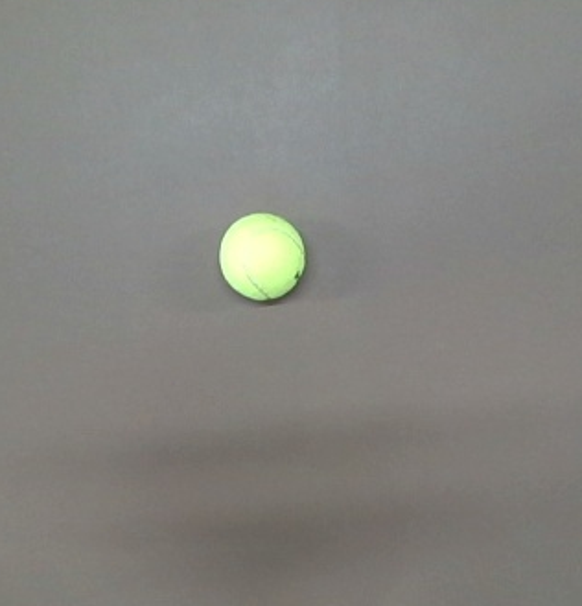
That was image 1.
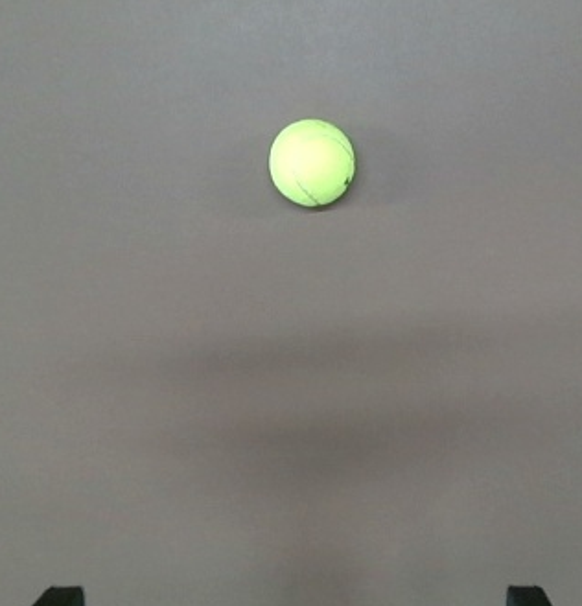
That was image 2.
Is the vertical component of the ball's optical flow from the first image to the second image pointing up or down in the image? up
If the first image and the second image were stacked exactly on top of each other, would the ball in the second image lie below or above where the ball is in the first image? above
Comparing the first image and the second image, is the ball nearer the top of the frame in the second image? yes
